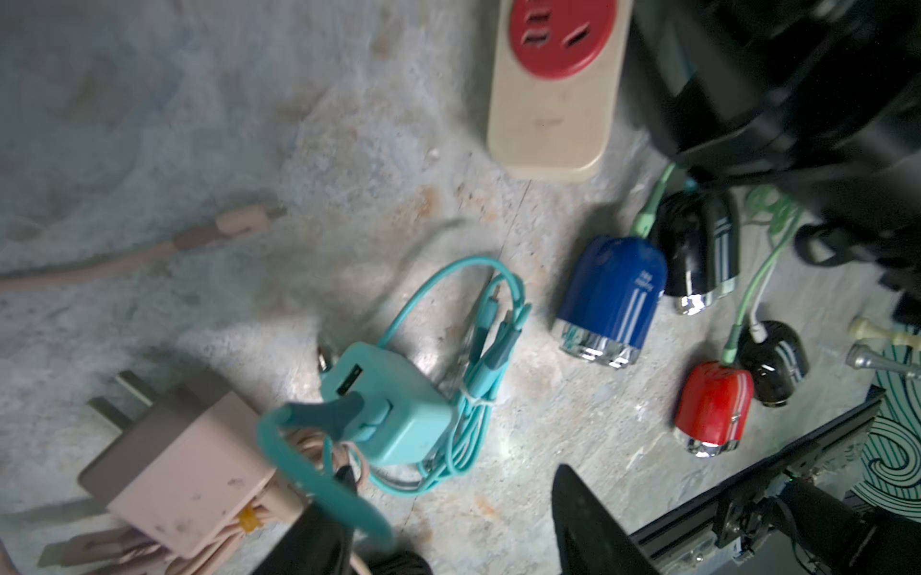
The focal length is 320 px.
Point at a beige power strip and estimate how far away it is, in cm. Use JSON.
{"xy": [551, 118], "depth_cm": 12.0}
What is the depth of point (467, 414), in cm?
17.8
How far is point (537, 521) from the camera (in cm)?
23.4
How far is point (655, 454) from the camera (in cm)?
27.6
